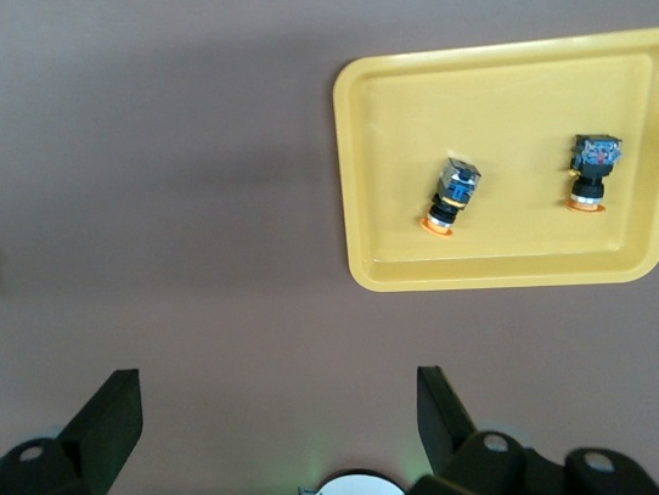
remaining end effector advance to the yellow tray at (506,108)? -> approx. 13.2 inches
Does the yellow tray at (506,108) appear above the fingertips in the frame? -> yes
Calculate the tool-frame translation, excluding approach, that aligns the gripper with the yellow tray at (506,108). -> 8.5 inches right, then 4.8 inches up
